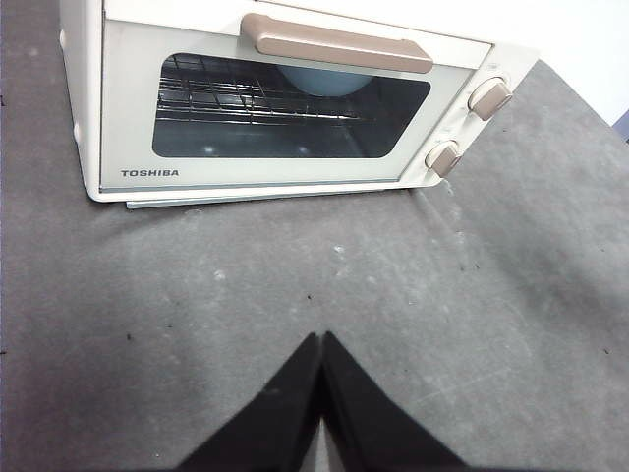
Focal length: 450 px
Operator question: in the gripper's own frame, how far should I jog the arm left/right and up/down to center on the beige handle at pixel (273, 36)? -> Left: 0.028 metres and up: 0.088 metres.
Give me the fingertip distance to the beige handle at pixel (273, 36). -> 0.194 metres.
